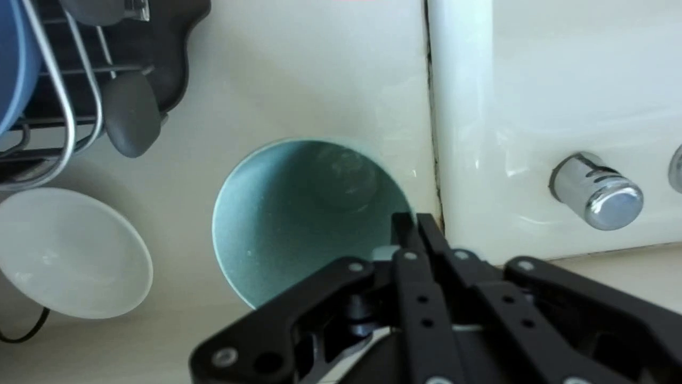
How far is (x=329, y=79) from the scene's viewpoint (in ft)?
1.00

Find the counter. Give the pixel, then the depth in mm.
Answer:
(319, 80), 306 mm

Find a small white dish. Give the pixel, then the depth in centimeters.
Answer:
[75, 253], 36.5 centimeters

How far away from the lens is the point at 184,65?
278 millimetres

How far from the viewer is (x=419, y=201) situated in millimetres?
356

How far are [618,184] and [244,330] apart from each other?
310mm

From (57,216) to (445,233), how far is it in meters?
0.35

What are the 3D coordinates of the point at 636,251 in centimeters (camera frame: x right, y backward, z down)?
(28.8, -38.4, 5.6)

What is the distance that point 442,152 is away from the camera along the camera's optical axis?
33.0 centimetres

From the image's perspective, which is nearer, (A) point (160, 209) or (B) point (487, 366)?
(B) point (487, 366)

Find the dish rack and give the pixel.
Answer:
(131, 115)

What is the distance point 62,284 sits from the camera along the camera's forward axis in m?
0.37

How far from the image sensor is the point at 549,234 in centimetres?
37.0

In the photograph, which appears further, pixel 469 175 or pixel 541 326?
pixel 469 175

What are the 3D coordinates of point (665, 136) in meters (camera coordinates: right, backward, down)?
(0.272, -0.331, -0.048)

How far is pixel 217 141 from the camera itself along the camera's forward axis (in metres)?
0.33

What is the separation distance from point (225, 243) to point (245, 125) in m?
0.17

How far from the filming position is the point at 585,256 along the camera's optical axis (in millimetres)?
387

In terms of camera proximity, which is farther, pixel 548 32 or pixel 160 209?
pixel 160 209
